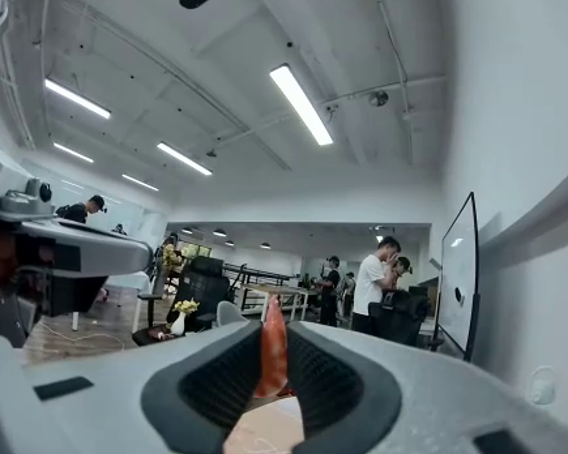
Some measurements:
Prompt: Find the distance between the surface at (308, 127) and the camera. Use feet.
Response: 7.1 ft

Prompt: Find the distance between the surface at (410, 138) and the camera. Use feet.
Response: 7.5 ft

Prompt: Find the distance between the surface at (246, 151) and the camera. Use feet.
Response: 13.8 ft

Prompt: Find the distance between the surface at (391, 131) and the camera. Use feet.
Response: 8.1 ft

Prompt: Find the distance between the surface at (103, 168) and the camera. Use feet.
Response: 15.2 ft

Prompt: Find the distance between the surface at (265, 76) and the camera. Use feet.
Response: 7.1 ft

Prompt: From where this photo was taken, how far away is the surface at (191, 150), in feet?
Response: 14.9 ft

Prompt: distance from the surface at (246, 151) to the surface at (103, 168), in feet?
Response: 15.7 ft

